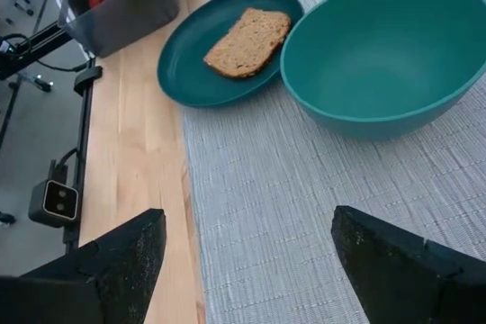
Q: Is 40 centimetres more than the distance from the fingertips to the toast slice?
(a) Yes (b) No
A: (a) Yes
Q: Would lining up on the bowl at 386,58 mean heading right?
(a) Yes (b) No
A: (a) Yes
Q: How much approach distance remains between the fingertips and the bowl at 386,58?
(a) 29.4 centimetres (b) 14.1 centimetres (c) 20.3 centimetres
A: (c) 20.3 centimetres
